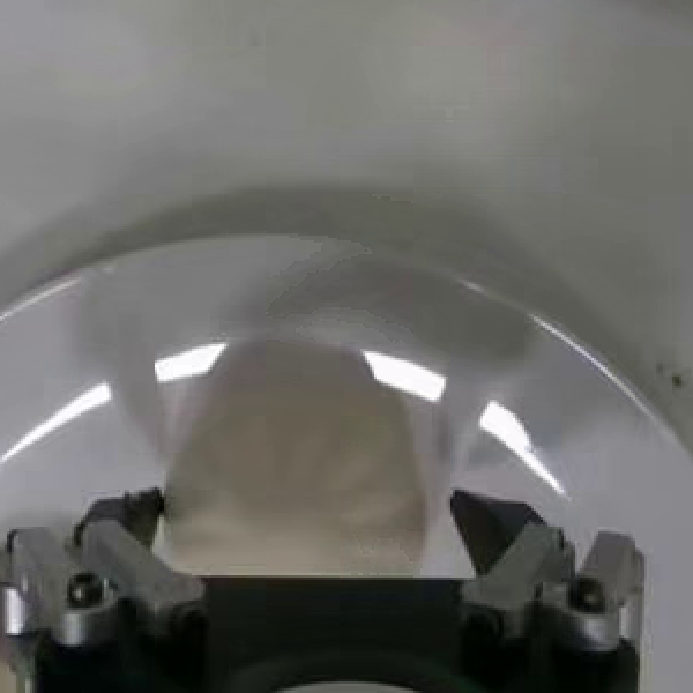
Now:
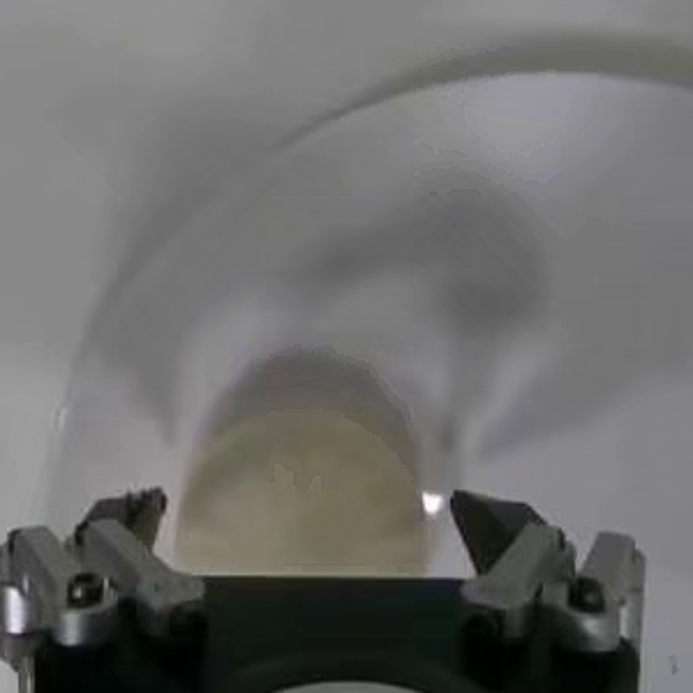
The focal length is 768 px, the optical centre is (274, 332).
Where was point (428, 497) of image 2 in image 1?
hidden
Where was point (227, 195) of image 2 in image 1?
out of view
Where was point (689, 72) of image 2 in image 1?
[413, 220]
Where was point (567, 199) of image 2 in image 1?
[290, 354]
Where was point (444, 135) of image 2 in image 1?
[159, 297]
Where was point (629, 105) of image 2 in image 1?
[338, 265]
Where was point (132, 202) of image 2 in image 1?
out of view
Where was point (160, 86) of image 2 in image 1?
out of view
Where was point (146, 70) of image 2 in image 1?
out of view
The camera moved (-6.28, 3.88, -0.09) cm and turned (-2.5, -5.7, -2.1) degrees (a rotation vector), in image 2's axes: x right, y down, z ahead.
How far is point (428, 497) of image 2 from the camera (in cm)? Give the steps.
Match in image 1: hidden, so can't triangulate
Estimated depth ~ 25.3 cm
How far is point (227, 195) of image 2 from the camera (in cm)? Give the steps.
Match in image 1: out of view, so can't triangulate
Estimated depth ~ 23.3 cm
